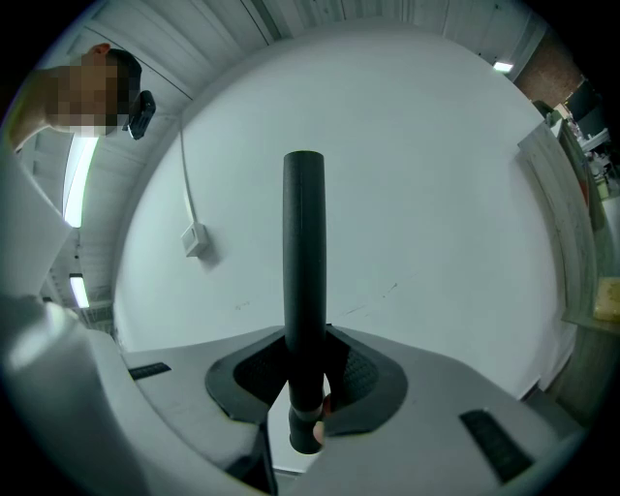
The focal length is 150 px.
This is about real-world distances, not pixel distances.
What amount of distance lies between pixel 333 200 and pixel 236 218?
27.9 cm

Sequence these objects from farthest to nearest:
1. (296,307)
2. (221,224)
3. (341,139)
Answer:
1. (221,224)
2. (341,139)
3. (296,307)

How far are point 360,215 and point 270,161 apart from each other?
0.298 metres

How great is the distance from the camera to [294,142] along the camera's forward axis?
36.3 cm

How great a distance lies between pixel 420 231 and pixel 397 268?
99mm

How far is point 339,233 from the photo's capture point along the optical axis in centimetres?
32.3

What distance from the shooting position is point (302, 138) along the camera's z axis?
35.7 centimetres

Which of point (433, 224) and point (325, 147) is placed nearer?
point (433, 224)

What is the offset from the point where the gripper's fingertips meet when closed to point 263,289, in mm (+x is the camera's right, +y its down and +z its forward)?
(-115, 51, 257)

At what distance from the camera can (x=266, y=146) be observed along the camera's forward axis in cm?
38.5

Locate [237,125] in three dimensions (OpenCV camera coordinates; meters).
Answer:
(-0.282, -0.479, 0.429)

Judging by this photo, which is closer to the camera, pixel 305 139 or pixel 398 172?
pixel 398 172

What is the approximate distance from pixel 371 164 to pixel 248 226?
0.357 metres

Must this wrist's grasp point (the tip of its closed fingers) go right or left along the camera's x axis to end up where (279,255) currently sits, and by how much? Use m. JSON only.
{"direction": "left", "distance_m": 0.071}

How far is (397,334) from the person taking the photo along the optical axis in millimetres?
276

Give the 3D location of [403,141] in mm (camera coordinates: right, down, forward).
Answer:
(237, -275, 287)

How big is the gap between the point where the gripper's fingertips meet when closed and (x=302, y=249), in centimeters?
5.8

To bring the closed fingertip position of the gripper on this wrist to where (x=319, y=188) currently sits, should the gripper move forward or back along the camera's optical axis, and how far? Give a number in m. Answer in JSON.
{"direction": "back", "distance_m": 0.024}

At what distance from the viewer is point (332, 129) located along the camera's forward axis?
1.100 ft

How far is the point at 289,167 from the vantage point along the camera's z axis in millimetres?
83

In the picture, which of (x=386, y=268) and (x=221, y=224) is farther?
(x=221, y=224)

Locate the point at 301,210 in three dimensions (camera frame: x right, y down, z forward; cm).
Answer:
(-0.5, -2.2, 8.1)

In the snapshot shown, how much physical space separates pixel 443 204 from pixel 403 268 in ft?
0.592

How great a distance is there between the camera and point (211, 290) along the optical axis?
411 mm

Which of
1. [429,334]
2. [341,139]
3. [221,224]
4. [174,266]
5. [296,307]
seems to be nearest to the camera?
[296,307]

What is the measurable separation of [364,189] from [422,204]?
0.139m

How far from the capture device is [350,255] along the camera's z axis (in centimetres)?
31.5
